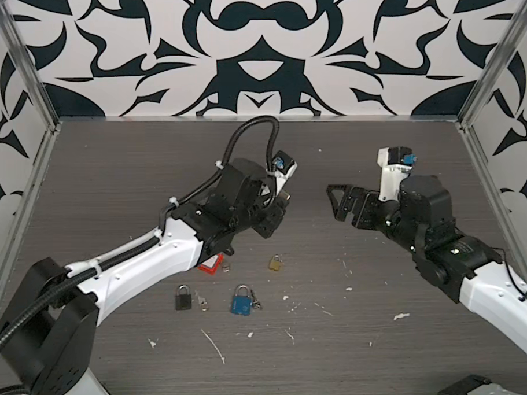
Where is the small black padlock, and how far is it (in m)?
(183, 299), 0.901 m
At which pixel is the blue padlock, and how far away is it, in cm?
(240, 305), 89.1 cm
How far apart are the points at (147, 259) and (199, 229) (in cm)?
9.9
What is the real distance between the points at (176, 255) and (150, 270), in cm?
4.3
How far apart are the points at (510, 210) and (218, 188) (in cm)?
84.9
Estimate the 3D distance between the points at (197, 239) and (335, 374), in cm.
43.9
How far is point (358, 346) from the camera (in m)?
0.85
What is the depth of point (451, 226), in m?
0.62
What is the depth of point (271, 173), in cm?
72.0
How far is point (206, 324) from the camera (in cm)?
88.3
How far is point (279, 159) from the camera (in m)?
0.72
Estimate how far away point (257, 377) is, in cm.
81.9
